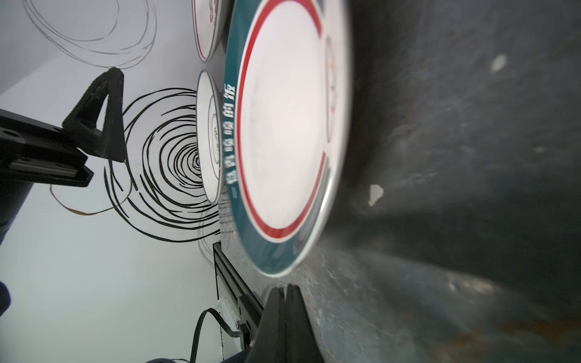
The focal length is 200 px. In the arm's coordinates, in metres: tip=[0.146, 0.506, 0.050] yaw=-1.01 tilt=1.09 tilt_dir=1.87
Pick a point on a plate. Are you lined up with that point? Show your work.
Plate: pixel (287, 78)
Going straight down, the gripper lands at: (349, 270)
Gap right in the image ≈ -0.052 m
Gap up in the image ≈ 0.101 m
Image right, in the arm's axes = (cos(yaw), sin(yaw)) = (cos(-1.01), sin(-1.01)) = (0.532, -0.847)
Image up, in the arm's axes = (-sin(yaw), cos(yaw)) = (0.847, 0.532)
Move = gap right × image right + gap up × image up = -0.052 × (0.532, -0.847) + 0.101 × (0.847, 0.532) = (0.058, 0.098) m
Goal = tip + move = (0.146, 0.506) + (0.058, 0.098) = (0.204, 0.604) m
Distance to move = √(0.058² + 0.098²) = 0.114 m
Lined up (within 0.02 m)? 0.114 ≥ 0.02, so no
